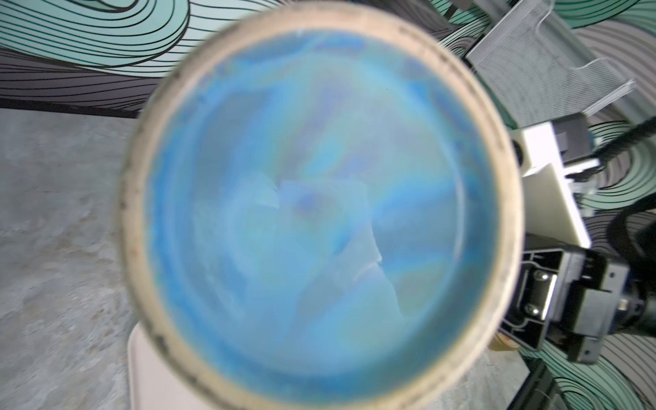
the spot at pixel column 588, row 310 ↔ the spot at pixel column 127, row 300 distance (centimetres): 43.7
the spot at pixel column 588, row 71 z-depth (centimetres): 44.2
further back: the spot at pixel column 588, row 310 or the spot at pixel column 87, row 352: spot at pixel column 87, row 352
